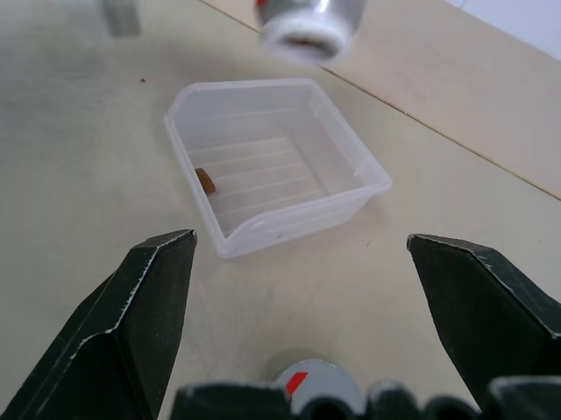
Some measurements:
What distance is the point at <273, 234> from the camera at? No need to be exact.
The depth is 20 centimetres.

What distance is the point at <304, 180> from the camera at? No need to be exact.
The depth is 25 centimetres.

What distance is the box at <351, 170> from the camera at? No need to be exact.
The depth is 27 centimetres.

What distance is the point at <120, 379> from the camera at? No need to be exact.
The depth is 6 centimetres.

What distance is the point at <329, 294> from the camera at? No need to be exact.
The depth is 20 centimetres.

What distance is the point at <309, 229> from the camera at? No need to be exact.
The depth is 22 centimetres.

